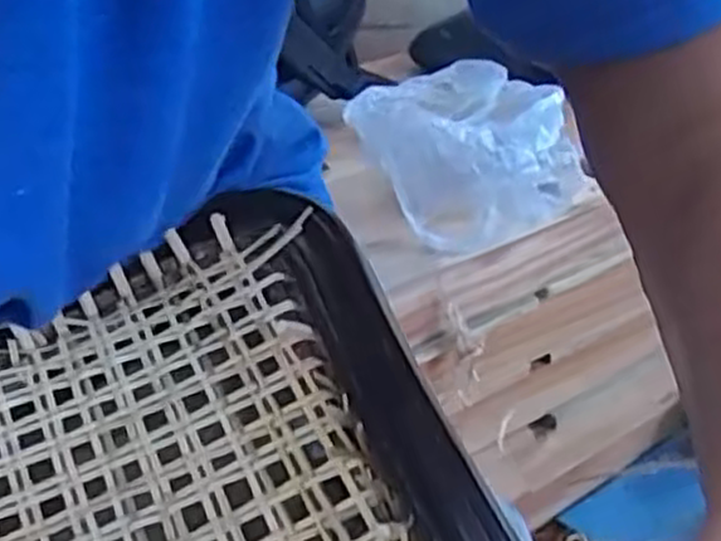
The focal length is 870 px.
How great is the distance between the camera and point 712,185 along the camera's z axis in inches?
9.71

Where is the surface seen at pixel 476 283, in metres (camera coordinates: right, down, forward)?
(0.083, 0.009, 0.623)

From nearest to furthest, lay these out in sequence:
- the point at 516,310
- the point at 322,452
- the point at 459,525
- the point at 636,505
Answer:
the point at 459,525 < the point at 322,452 < the point at 516,310 < the point at 636,505

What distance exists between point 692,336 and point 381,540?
119mm

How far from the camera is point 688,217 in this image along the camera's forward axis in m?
0.252

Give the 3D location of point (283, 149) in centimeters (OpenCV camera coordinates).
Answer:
(-3.9, -6.1, 44.0)

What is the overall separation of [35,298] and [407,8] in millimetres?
769

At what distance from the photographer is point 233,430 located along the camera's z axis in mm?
319

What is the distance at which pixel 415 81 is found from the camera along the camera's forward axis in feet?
2.195

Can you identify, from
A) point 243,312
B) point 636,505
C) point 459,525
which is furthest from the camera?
point 636,505

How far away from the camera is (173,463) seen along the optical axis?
31.4 cm

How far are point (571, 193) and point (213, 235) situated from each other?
336mm

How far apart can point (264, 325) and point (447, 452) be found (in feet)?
0.308

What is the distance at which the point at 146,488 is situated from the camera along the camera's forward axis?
1.010ft

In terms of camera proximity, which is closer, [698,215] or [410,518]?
[698,215]

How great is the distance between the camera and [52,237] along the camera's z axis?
10.93 inches

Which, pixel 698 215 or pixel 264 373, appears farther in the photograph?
pixel 264 373

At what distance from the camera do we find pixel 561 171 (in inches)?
24.04

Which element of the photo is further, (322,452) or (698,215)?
(322,452)

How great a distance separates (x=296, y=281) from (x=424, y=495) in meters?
0.111

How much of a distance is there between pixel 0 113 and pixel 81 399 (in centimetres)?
13.3

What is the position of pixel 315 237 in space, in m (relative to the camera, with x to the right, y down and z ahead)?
(-0.019, -0.014, 0.364)

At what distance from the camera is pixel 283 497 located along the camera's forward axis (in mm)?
300
